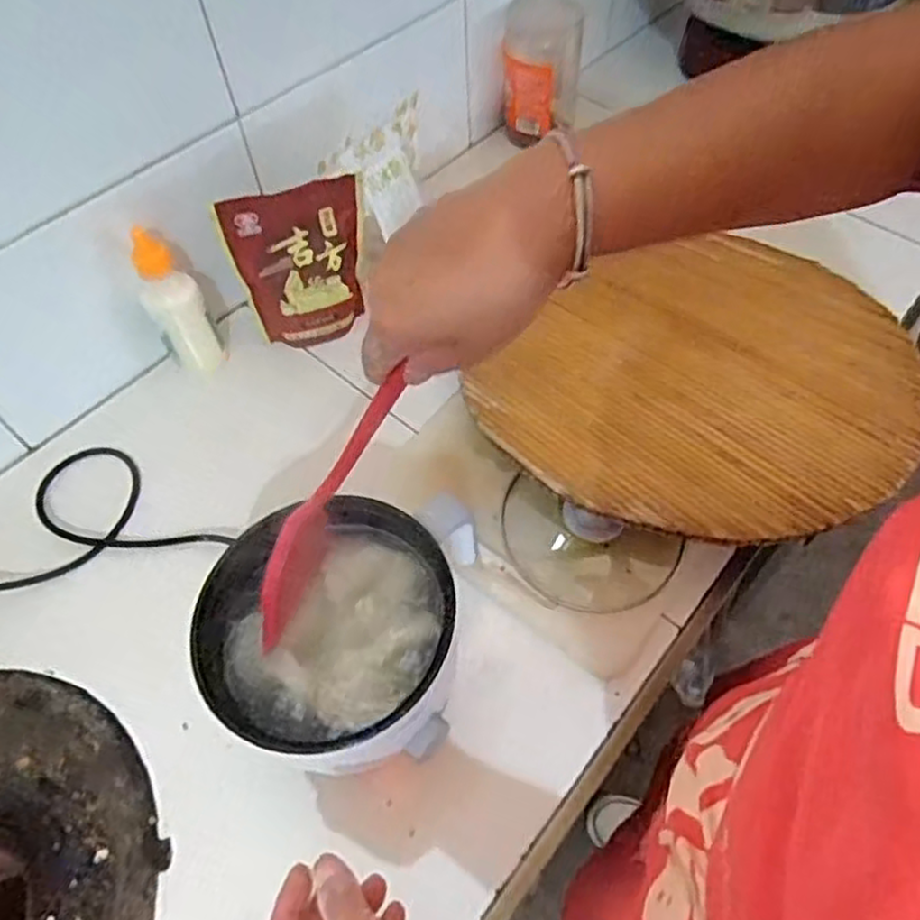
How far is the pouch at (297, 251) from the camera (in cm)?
73.8
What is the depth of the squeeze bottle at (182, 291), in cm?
71.2
